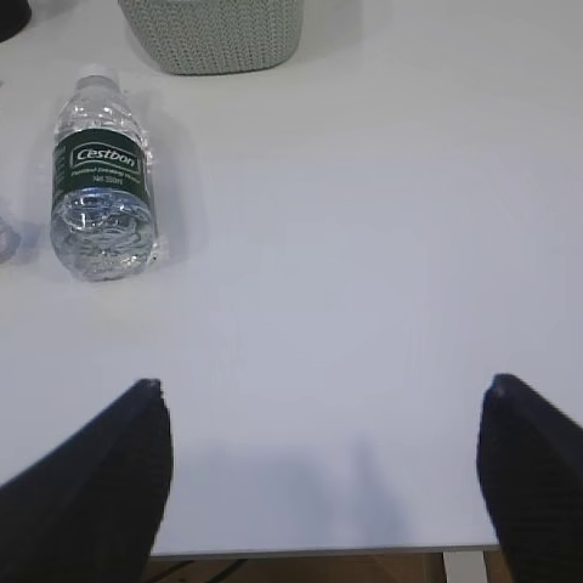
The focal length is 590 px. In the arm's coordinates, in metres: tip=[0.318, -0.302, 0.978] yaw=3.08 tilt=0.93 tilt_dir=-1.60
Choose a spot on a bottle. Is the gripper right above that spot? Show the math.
Bottle: at (105, 176)
Spot straight below the gripper: (336, 518)
Error right in the picture ≈ -0.137 m
Error up in the picture ≈ 0.194 m
Picture right, in the arm's axes = (cos(yaw), sin(yaw)) = (cos(3.08), sin(3.08)) = (-0.998, 0.062)
Picture up, in the arm's axes = (-sin(yaw), cos(yaw)) = (-0.062, -0.998)
Move = error right · picture right + error up · picture up = -0.137 · (-0.998, 0.062) + 0.194 · (-0.062, -0.998) = (0.125, -0.202) m
Target = tip + move = (0.318, -0.302) + (0.125, -0.202) = (0.443, -0.504) m
Length of the move = √(0.125² + (-0.202)²) = 0.238 m
Lined up (within 0.02 m)? 0.238 ≥ 0.02, so no
